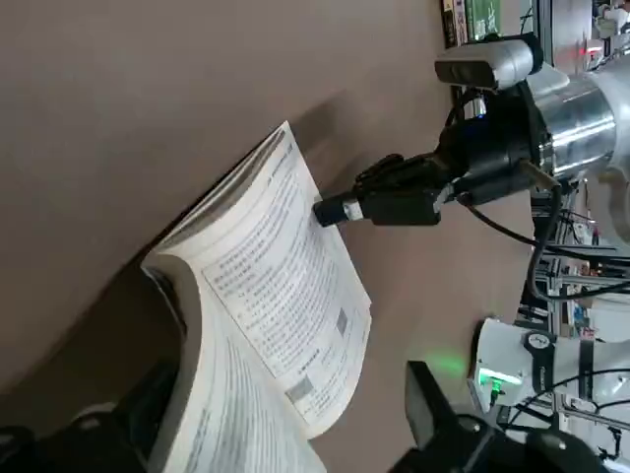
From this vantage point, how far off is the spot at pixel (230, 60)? 27.9cm
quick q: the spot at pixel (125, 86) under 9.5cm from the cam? no
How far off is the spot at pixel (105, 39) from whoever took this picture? 21.1cm
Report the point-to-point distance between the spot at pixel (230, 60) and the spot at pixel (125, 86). 8.7cm
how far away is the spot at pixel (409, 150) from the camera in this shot 52.1cm
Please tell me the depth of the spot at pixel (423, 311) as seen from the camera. 58.5cm
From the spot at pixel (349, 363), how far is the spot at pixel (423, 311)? 25.6cm
